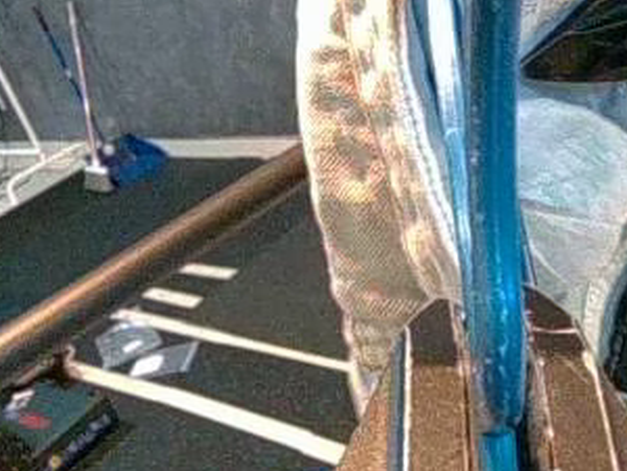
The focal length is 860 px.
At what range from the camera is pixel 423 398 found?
7.8cm

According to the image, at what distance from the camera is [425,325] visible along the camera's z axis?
8.8 cm

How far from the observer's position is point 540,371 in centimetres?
8.2

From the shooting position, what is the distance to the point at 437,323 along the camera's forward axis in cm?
8.9

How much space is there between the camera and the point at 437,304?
9.2 centimetres

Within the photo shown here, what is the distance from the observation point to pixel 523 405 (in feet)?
0.256

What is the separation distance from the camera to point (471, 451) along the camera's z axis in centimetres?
7.4
